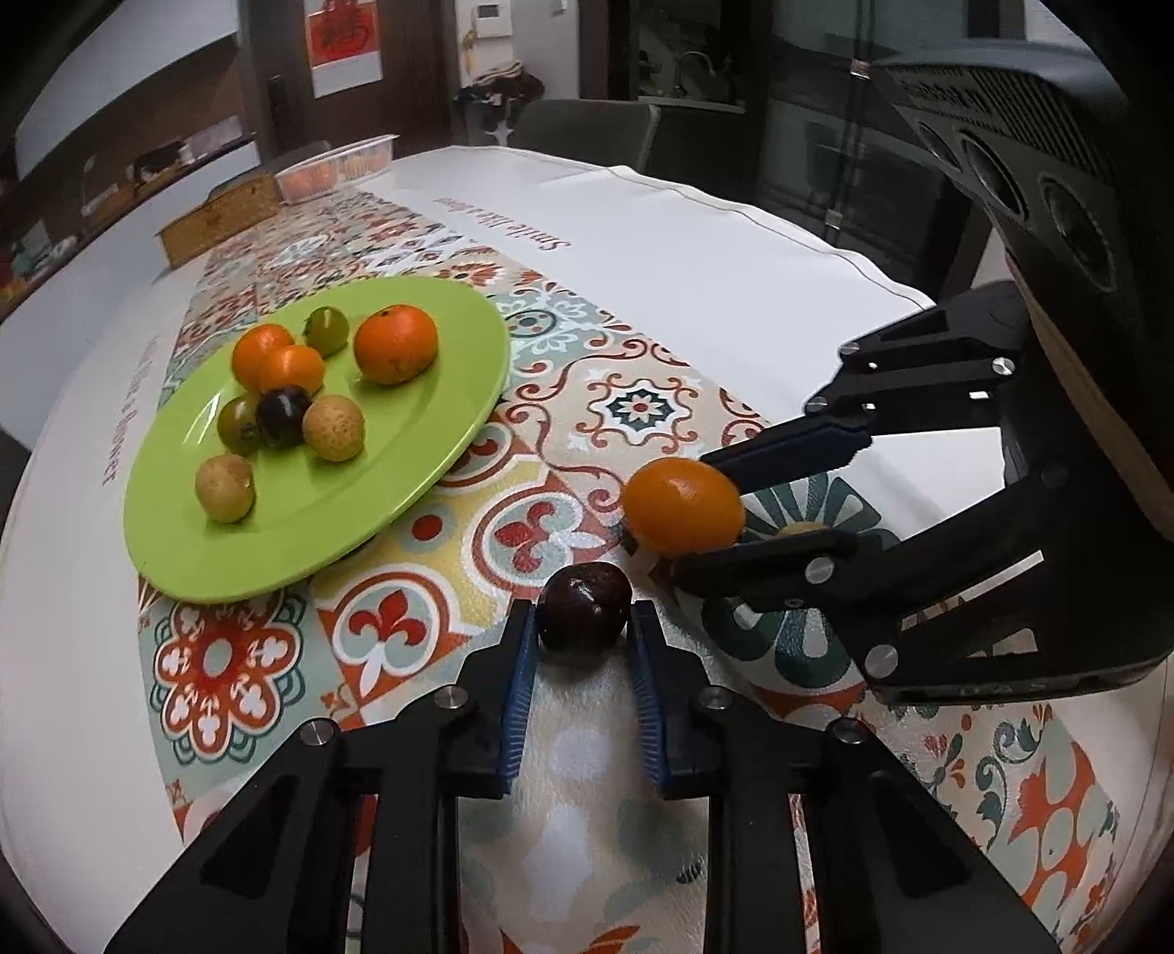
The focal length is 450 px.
Q1. Moving from the tan round fruit at x=332, y=425 to the large orange at x=682, y=508, does the horizontal pixel coordinate increase?
A1. yes

Q2. Would a gripper entering from the left border of the photo reach the tan round fruit at x=332, y=425 sooner than one entering from the right border?
A2. yes

